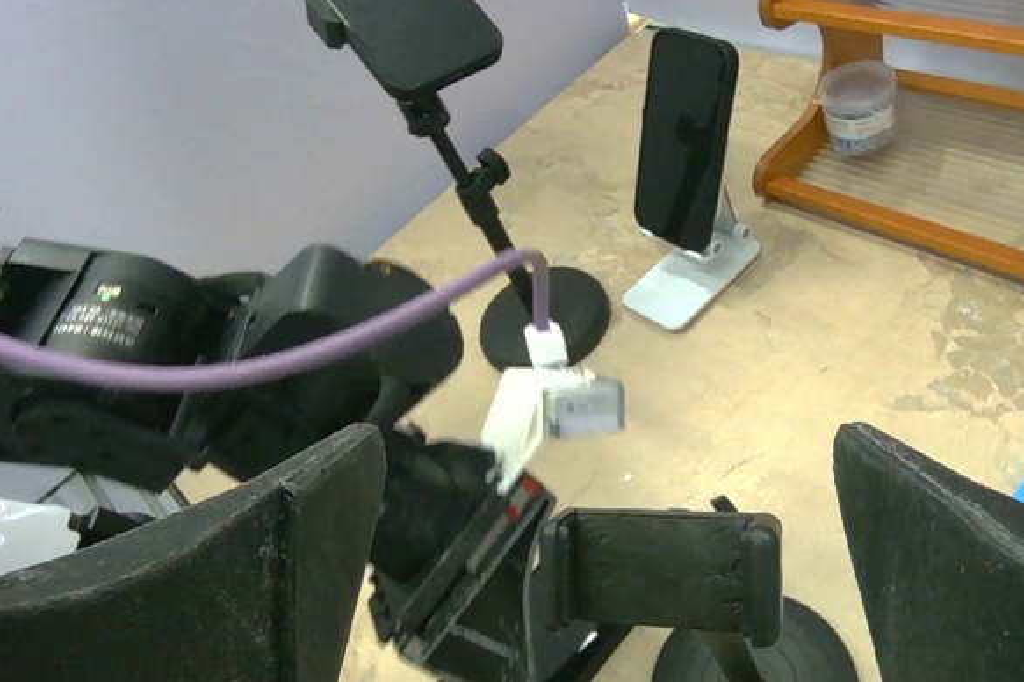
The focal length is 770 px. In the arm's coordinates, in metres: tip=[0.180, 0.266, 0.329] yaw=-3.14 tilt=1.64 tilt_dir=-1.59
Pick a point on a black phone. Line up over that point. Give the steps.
Black phone: pixel (692, 58)
Where the gripper would land: below the image
Offset right in the image ≈ 0.016 m
Offset up in the image ≈ 0.408 m
Image right, in the arm's axes = (cos(yaw), sin(yaw)) = (cos(-3.14), sin(-3.14)) = (-1.000, -0.002)
Image up, in the arm's axes = (-sin(yaw), cos(yaw)) = (0.002, -1.000)
Move = offset right · image right + offset up · image up = 0.016 · (-1.000, -0.002) + 0.408 · (0.002, -1.000) = (-0.015, -0.408) m
Goal = tip + move = (0.180, 0.266) + (-0.015, -0.408) = (0.165, -0.142) m
Length of the move = √((-0.015)² + (-0.408)²) = 0.408 m
Already lined up (within 0.02 m)? 0.408 ≥ 0.02, so no
